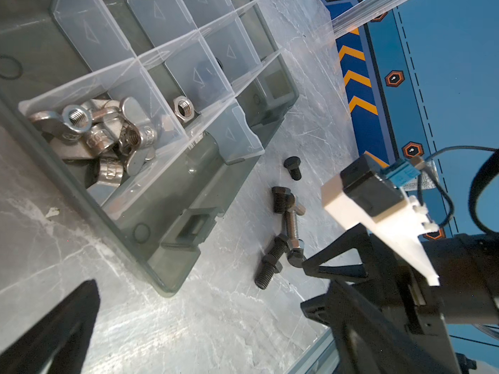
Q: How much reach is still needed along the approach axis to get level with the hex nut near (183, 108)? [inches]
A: about 6.7 in
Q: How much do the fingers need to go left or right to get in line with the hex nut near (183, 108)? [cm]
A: left 2.7 cm
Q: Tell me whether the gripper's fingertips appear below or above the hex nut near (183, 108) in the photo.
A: below
